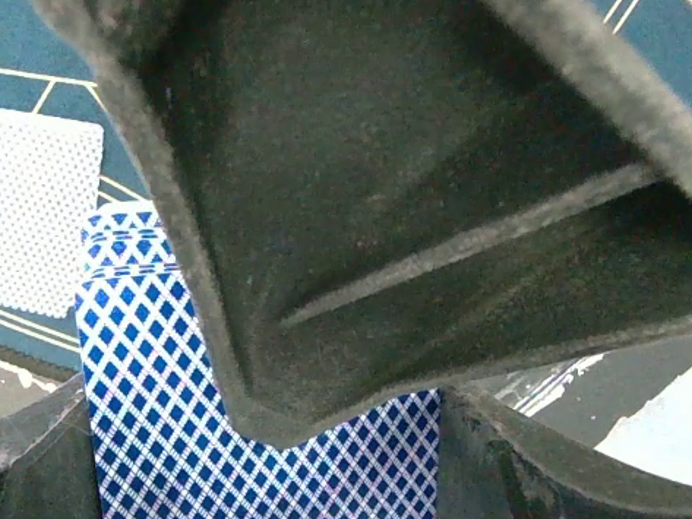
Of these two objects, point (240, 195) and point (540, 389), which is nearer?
point (240, 195)

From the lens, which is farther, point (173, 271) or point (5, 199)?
point (5, 199)

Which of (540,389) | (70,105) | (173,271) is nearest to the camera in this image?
(173,271)

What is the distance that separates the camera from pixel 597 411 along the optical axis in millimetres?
381

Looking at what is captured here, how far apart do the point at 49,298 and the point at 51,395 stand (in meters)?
0.21

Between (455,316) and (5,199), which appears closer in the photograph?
(455,316)

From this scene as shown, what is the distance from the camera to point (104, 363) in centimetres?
9.8

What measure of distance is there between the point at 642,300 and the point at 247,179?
0.04 metres

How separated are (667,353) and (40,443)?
37.4 cm

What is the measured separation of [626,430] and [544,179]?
38.2 cm

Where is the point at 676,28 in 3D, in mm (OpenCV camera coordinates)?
(156, -110, 317)

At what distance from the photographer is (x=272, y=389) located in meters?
0.09

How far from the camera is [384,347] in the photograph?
0.273 feet

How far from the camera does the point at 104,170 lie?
0.916ft

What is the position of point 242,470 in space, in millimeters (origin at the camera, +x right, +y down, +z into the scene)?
(-18, 37, 108)

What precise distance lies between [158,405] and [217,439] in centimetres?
1.2

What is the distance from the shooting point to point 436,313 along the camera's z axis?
0.08m

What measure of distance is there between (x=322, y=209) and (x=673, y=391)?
386mm

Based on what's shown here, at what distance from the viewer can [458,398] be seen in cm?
11.2

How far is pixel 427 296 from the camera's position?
7.8cm

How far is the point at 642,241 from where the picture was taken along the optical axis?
0.07 meters

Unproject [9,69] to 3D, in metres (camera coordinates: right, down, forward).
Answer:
(-0.143, -0.081, 0.259)

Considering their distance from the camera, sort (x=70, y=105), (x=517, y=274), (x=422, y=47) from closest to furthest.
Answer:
(x=422, y=47) < (x=517, y=274) < (x=70, y=105)
